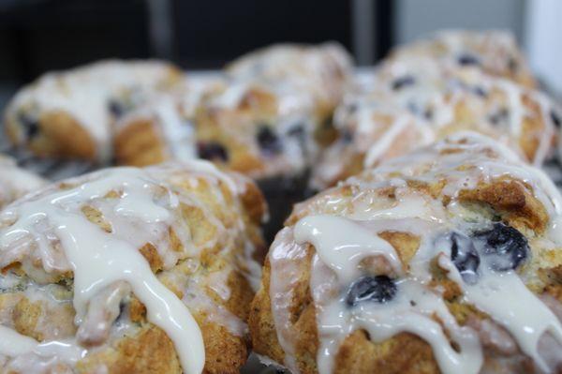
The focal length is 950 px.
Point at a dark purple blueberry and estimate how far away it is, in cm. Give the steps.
Position in the image: (465, 257)
Edge pixels: (456, 231), (473, 283)
Size in the image = sqrt((473 - 456)^2 + (283 - 231)^2) = 55 px
Real size: about 1.3 cm
Distance = focal length * real size / size in the image = 950 * 1.3 / 55 = 22.5 cm
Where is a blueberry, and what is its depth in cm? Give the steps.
Position in the image: (504, 246)
Edge pixels: (483, 231), (521, 262)
Size in the image = sqrt((521 - 483)^2 + (262 - 231)^2) = 49 px
Real size: about 1.2 cm
Distance = focal length * real size / size in the image = 950 * 1.2 / 49 = 23.3 cm
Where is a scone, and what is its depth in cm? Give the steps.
Position in the image: (434, 115)
Edge pixels: (336, 127), (554, 102)
Size in the image = sqrt((554 - 336)^2 + (127 - 102)^2) = 219 px
Real size: about 8.2 cm
Distance = focal length * real size / size in the image = 950 * 8.2 / 219 = 35.6 cm
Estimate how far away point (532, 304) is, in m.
0.227
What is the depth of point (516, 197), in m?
0.241
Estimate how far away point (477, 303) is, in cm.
22.8
